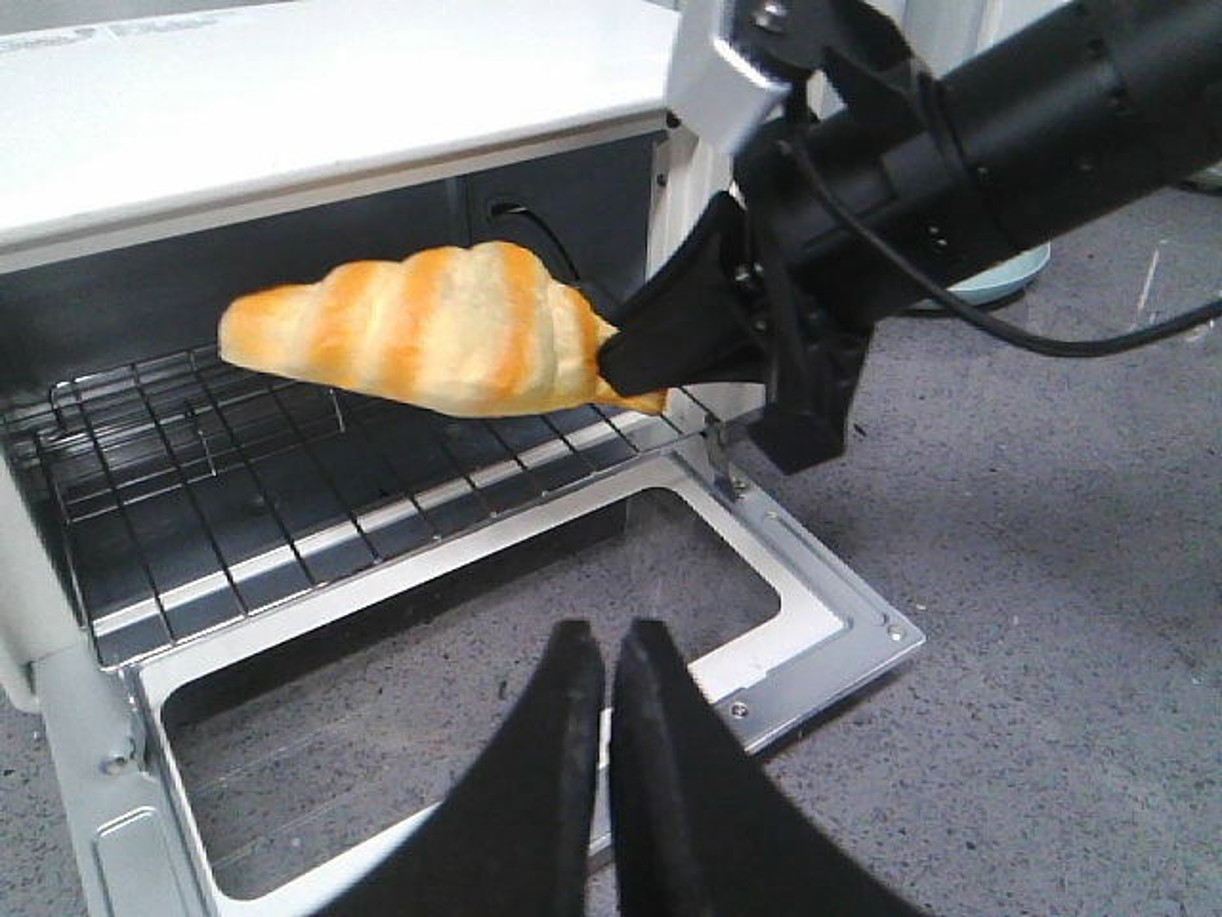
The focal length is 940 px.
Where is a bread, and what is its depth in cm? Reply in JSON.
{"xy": [464, 333], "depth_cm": 29.5}
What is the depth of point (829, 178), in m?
0.25
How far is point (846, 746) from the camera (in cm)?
35.7
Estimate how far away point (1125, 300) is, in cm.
62.7
